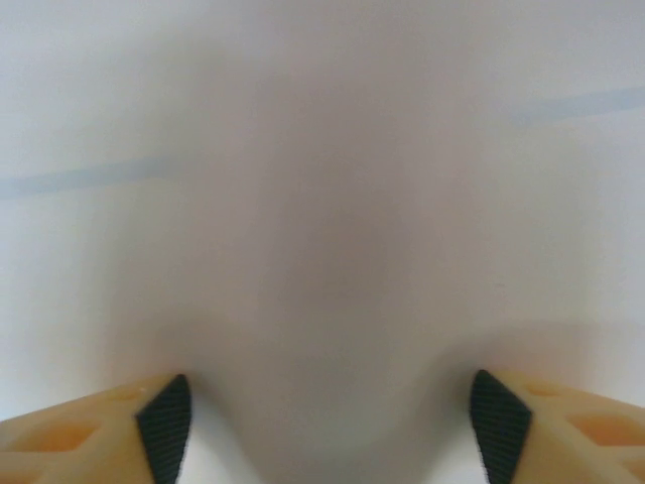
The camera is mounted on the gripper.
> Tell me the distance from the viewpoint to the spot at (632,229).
roughly 8.5 centimeters
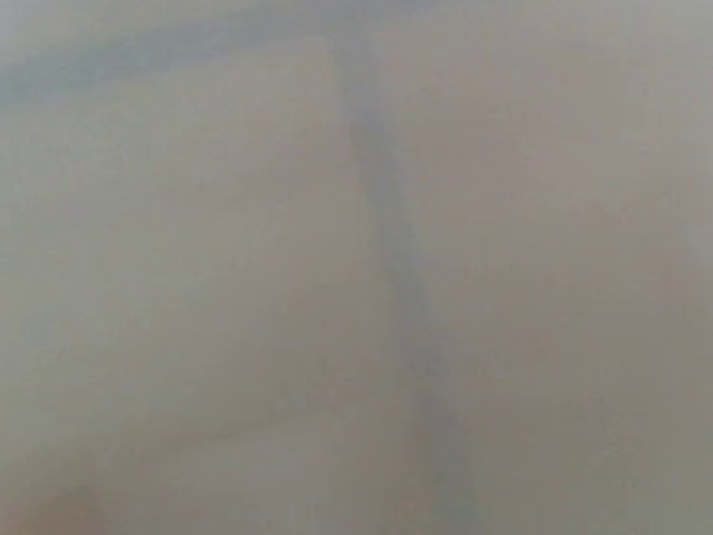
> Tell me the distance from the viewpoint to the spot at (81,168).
roughly 8.9 centimeters
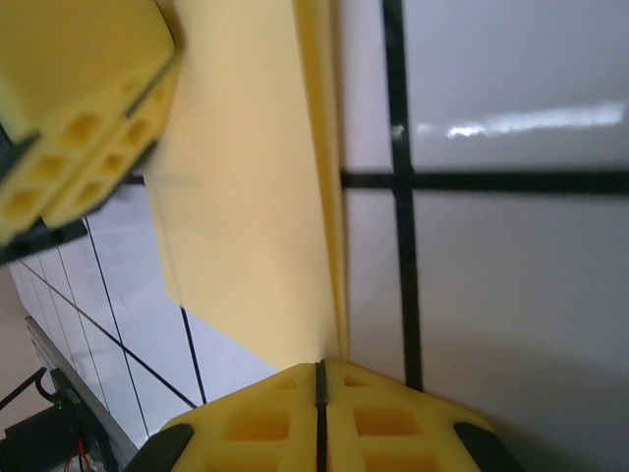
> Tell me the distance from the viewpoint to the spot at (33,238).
roughly 12.2 centimeters
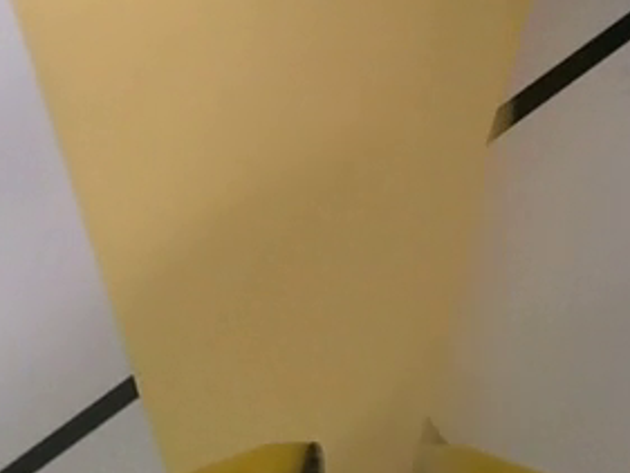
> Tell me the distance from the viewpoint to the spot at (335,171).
roughly 14.4 centimeters
